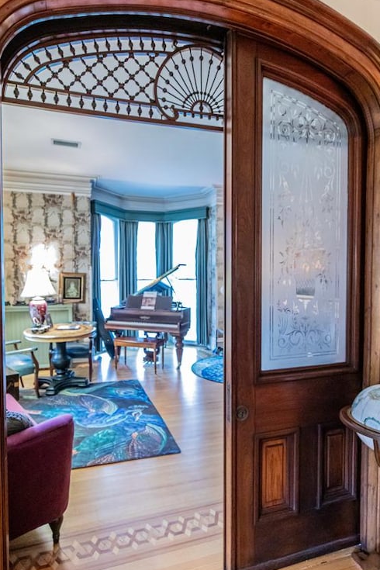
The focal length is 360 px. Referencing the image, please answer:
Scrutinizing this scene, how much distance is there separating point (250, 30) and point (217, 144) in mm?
3423

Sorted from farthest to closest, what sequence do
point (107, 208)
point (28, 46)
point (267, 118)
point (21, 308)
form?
1. point (107, 208)
2. point (21, 308)
3. point (267, 118)
4. point (28, 46)

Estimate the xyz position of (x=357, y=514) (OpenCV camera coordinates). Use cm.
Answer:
(96, 133, 210)

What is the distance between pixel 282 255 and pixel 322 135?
28.3 inches

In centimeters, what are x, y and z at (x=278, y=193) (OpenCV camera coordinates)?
(45, -47, 190)

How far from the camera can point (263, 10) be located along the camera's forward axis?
1.62 meters

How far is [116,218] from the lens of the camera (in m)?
7.61

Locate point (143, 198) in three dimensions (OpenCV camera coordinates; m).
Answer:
(-1.05, -1.95, 8.03)

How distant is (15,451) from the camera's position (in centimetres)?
172

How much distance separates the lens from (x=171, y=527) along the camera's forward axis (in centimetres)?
221

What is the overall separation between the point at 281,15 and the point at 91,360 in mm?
4596

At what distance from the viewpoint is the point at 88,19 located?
1.63m

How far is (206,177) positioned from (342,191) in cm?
489

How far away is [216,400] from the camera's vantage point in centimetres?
455

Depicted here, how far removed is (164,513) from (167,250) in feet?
20.8

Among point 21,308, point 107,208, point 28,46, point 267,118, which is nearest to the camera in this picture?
point 28,46

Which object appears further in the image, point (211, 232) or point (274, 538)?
point (211, 232)

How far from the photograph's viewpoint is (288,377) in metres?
1.89

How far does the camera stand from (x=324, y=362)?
203 cm

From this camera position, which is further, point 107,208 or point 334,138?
point 107,208

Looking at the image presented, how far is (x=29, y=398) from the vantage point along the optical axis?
450 centimetres

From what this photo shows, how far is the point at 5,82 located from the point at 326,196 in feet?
5.57

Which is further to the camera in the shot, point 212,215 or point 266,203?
point 212,215
